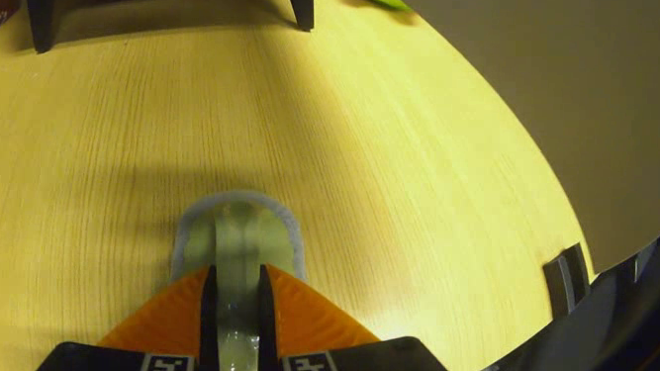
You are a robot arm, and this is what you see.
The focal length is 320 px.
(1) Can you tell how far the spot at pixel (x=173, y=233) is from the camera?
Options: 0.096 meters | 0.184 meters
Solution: 0.184 meters
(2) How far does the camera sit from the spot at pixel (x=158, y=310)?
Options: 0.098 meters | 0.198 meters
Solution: 0.098 meters
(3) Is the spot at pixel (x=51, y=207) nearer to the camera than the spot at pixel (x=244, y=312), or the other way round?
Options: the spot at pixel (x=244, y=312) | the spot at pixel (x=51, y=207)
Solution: the spot at pixel (x=244, y=312)
